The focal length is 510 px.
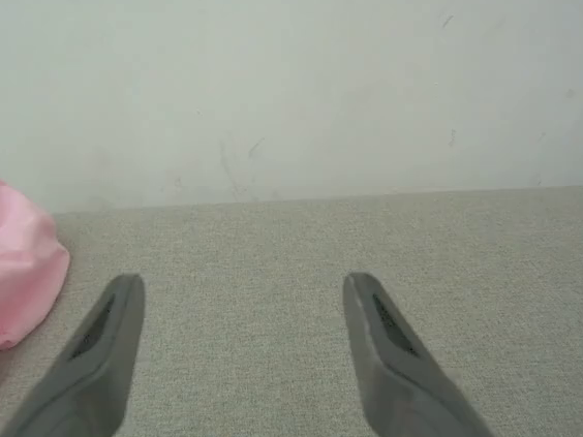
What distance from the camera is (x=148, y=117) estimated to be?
0.560 m

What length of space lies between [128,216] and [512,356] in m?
0.320

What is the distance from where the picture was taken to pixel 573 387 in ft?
0.876

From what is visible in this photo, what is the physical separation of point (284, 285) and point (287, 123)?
0.279 meters

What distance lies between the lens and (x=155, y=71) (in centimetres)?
53.2

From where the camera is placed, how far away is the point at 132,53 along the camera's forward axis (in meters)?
0.518

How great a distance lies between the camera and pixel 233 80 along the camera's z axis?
54.4 cm

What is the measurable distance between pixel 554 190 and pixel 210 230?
0.305 m

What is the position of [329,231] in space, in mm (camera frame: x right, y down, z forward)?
(29, 11, 407)

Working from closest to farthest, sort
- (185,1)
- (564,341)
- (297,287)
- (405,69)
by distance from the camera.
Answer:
(564,341) → (297,287) → (185,1) → (405,69)

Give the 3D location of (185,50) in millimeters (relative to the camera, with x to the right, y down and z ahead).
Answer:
(-110, -174, 522)

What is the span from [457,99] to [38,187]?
19.58 inches

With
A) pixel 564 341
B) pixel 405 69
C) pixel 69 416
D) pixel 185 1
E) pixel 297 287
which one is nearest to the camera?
pixel 69 416

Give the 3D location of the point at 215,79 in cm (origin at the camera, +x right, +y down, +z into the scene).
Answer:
(-8.2, -14.9, 54.3)

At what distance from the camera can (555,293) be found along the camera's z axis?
1.083 feet

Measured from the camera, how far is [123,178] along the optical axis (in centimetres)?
60.1

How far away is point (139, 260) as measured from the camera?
382mm

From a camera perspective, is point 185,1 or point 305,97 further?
point 305,97

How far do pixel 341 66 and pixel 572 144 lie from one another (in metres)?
0.298

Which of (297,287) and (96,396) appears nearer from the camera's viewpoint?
(96,396)

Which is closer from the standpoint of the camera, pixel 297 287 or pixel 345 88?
pixel 297 287

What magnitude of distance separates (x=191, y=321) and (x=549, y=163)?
506 millimetres

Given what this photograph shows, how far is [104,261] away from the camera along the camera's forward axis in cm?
38.3
